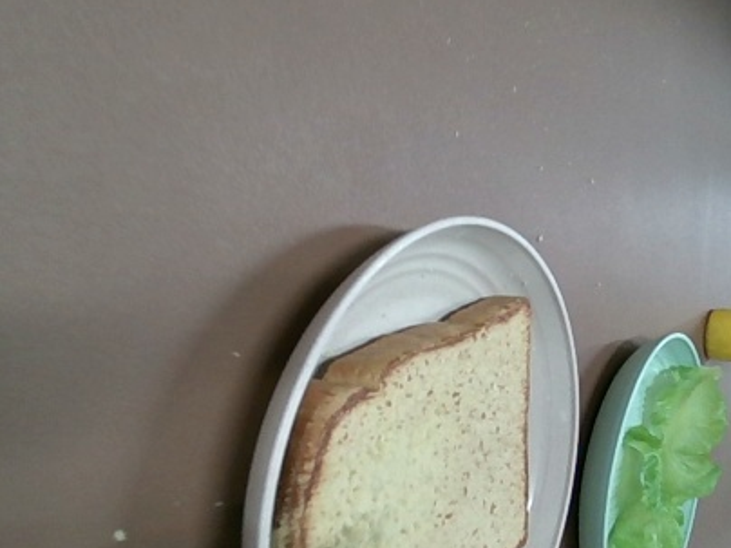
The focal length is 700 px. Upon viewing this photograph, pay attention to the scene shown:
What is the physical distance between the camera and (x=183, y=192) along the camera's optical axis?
0.195 meters

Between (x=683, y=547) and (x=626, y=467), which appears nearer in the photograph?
(x=626, y=467)

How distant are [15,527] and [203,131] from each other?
0.110m

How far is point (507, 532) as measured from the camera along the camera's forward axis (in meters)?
0.287

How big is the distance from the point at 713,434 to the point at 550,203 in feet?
0.845

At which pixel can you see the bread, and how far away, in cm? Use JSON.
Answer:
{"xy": [422, 491], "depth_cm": 24.0}

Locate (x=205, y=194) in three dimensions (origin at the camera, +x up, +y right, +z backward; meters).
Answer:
(0.022, -0.044, -0.200)

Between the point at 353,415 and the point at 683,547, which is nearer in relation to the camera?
the point at 353,415

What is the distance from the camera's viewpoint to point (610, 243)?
432 millimetres

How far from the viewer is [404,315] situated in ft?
0.857

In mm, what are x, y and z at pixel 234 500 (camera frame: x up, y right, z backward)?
(-68, -39, -211)

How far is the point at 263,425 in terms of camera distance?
209 millimetres

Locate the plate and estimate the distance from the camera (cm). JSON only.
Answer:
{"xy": [440, 252], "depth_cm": 26.7}

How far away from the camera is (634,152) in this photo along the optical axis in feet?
1.498

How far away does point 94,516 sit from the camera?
17.7cm

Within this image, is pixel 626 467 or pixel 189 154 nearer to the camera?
pixel 189 154

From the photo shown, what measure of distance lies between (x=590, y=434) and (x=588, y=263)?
11.0 centimetres

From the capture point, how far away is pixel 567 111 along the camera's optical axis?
37.5 centimetres

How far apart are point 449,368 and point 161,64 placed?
0.135m
